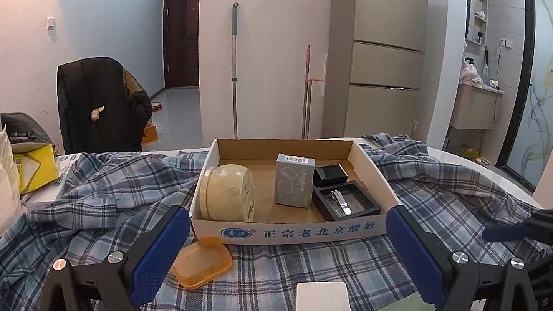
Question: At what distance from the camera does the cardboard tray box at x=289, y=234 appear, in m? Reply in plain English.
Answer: The z-distance from the camera to the cardboard tray box at x=289, y=234 is 0.231 m.

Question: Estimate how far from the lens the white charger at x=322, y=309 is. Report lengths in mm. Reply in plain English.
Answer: The range from the camera to the white charger at x=322, y=309 is 153 mm.

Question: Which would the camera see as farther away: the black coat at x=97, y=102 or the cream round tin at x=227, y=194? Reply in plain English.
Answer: Of the black coat at x=97, y=102 and the cream round tin at x=227, y=194, the more distant from the viewpoint is the black coat.

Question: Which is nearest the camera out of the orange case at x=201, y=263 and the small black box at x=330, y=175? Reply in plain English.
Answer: Weighing the orange case at x=201, y=263 against the small black box at x=330, y=175 for camera distance, the nearer is the orange case.

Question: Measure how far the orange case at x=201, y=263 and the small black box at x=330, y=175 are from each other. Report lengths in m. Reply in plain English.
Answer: The distance from the orange case at x=201, y=263 to the small black box at x=330, y=175 is 0.205 m.

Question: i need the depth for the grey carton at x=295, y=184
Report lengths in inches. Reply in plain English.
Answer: Relative to the camera, the grey carton at x=295, y=184 sits at a depth of 11.4 in.

